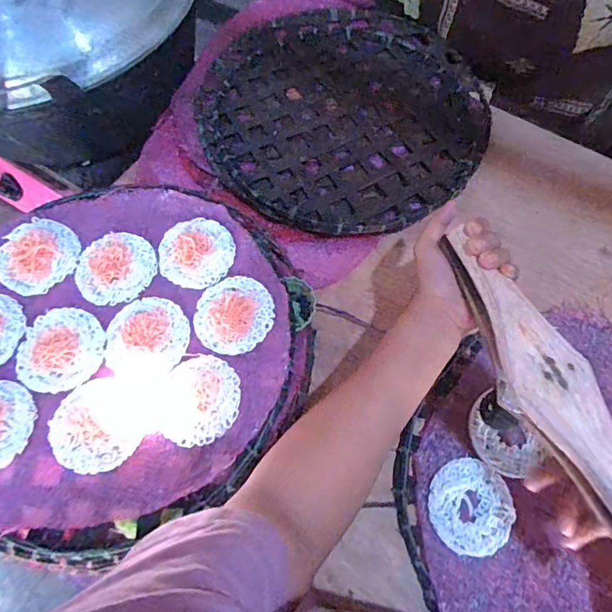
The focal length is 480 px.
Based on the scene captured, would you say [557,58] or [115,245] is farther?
[557,58]

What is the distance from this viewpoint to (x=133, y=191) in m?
0.550

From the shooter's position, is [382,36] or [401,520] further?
[382,36]

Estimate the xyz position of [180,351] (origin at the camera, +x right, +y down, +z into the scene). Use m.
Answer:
(-0.121, 0.040, 0.493)

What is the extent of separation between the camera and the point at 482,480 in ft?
1.608

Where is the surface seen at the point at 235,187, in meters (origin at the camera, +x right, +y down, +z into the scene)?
(-0.088, -0.154, 0.602)

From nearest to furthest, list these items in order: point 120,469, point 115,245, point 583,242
point 120,469, point 115,245, point 583,242

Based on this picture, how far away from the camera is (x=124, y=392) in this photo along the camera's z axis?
48.0 centimetres

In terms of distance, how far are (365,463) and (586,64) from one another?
23.03 inches

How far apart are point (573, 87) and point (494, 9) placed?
157mm

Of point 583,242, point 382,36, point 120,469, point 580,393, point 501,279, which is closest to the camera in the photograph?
point 580,393

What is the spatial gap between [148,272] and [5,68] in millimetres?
297

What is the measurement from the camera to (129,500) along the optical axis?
45.4 cm

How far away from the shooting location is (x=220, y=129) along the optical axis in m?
0.635

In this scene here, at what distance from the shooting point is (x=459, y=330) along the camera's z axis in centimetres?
43.5

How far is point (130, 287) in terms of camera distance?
0.516 metres

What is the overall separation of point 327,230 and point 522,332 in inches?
10.85

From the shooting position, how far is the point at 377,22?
717mm

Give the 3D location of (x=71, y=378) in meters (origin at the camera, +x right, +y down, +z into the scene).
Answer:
(-0.218, 0.063, 0.485)

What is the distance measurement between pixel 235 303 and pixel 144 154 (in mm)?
285

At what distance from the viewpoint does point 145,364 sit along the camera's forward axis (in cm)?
48.6

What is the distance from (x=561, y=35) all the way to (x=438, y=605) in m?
0.665

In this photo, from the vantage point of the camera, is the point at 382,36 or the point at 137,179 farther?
the point at 382,36
